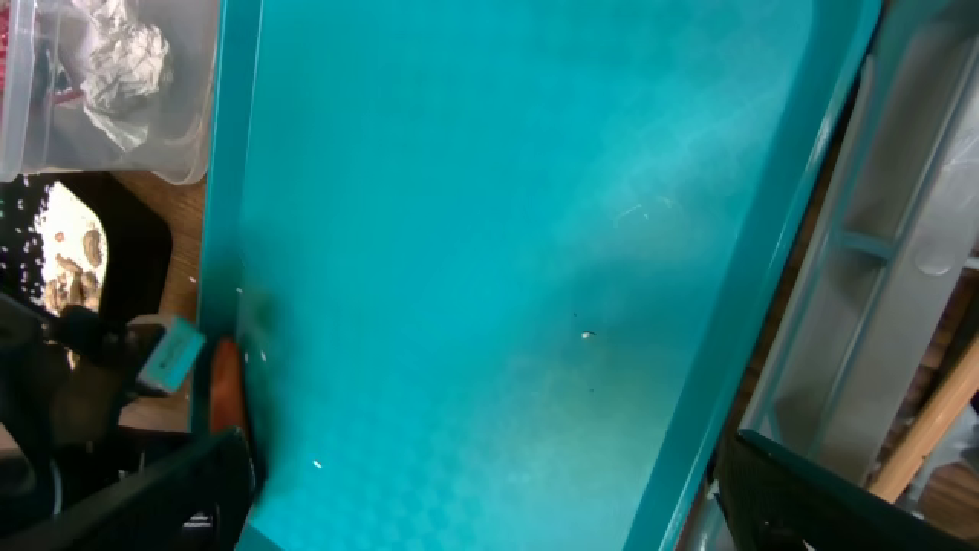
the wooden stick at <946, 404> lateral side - Right
